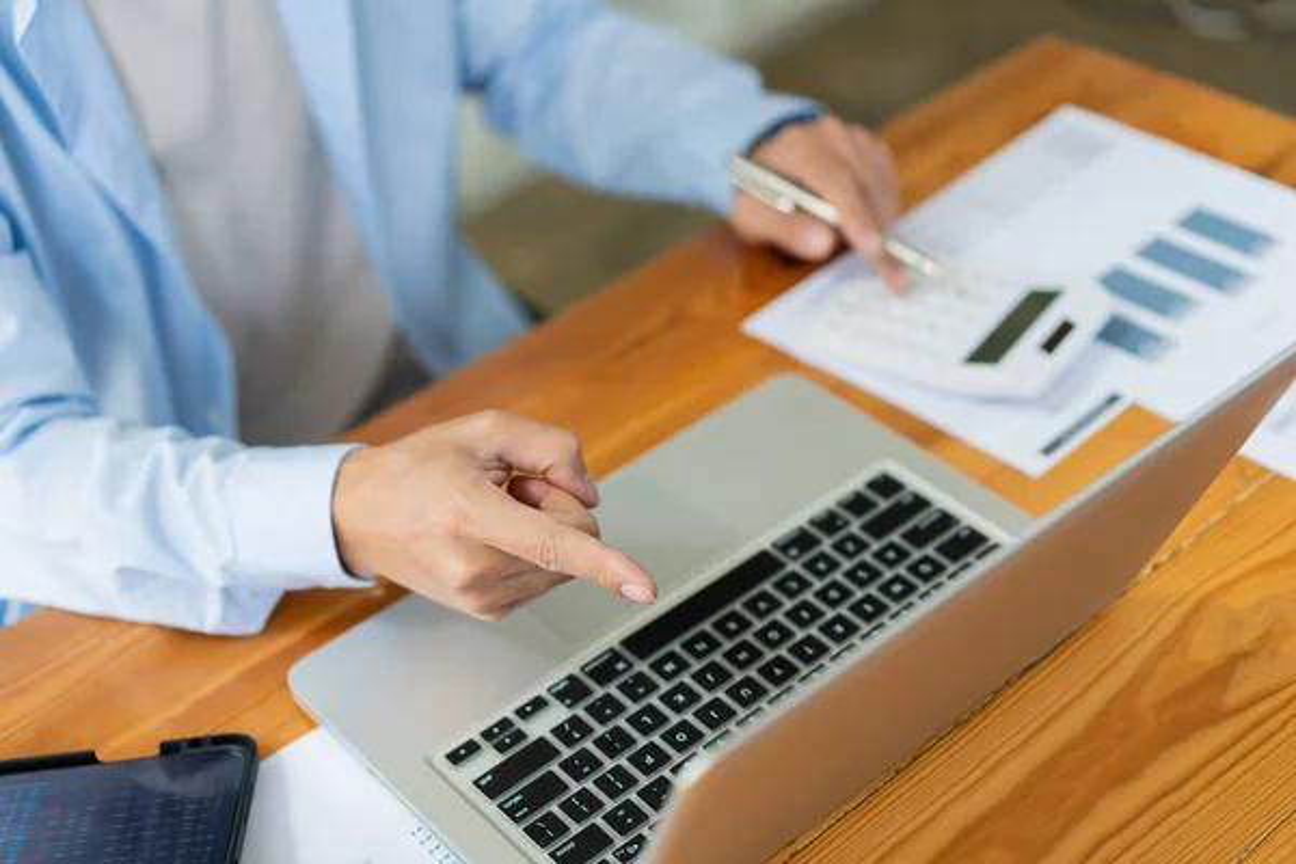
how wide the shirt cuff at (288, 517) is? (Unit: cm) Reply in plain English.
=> Close to 6.7cm.
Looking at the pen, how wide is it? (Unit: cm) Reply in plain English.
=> I'd put it at 1.1cm.
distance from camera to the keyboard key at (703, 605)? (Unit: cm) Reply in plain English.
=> It's about 106.1cm away.
